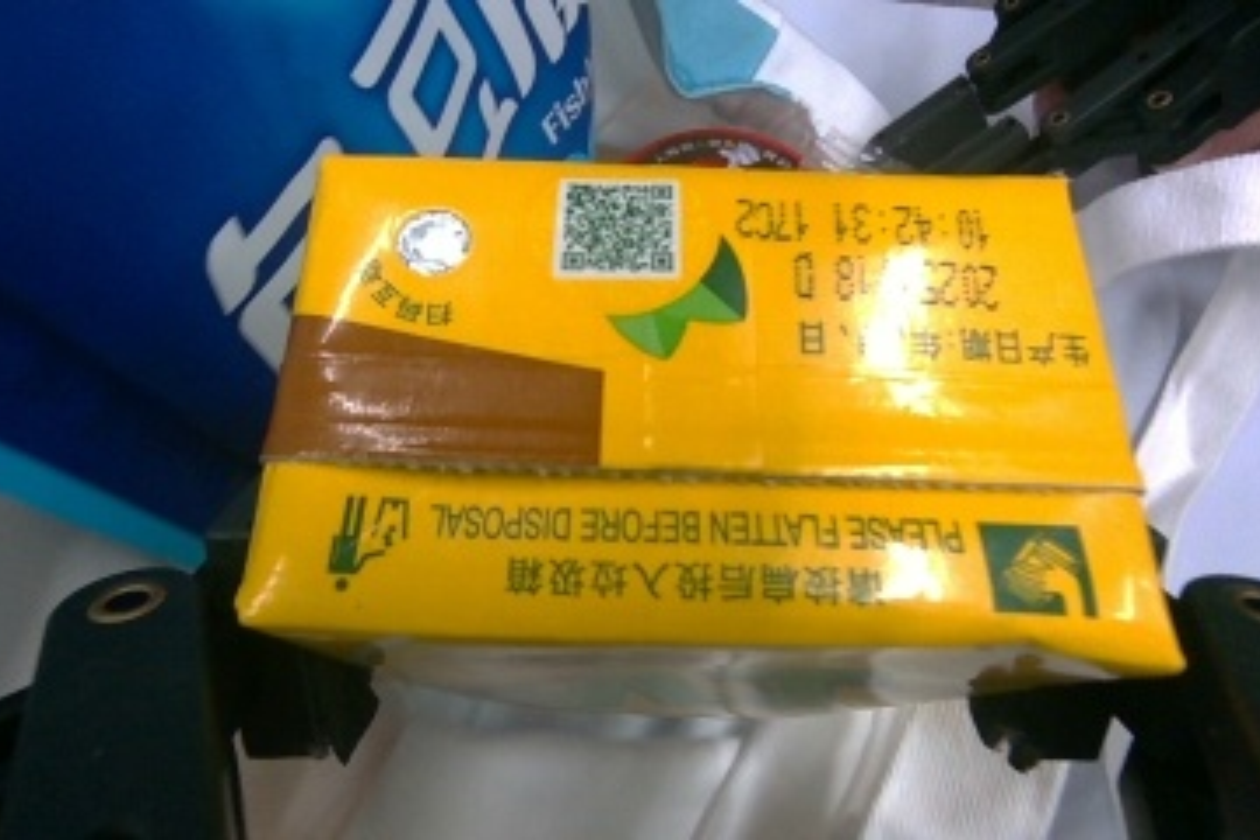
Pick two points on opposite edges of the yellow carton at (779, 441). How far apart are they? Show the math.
Physical size ≈ 7.6 cm
Edges: (273, 426), (1130, 453)
Apparent size = √((1130 - 273)² + (453 - 426)²) = 857 px
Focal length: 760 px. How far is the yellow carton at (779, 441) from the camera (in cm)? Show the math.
Depth = focal length × physical size / apparent size = 760 × 7.6 / 857 = 6.7 cm
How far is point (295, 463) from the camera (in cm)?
6.7
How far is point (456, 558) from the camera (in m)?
0.064
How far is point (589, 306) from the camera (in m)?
0.072
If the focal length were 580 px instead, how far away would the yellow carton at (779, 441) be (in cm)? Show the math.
Depth = focal length × physical size / apparent size = 580 × 7.6 / 857 = 5.1 cm
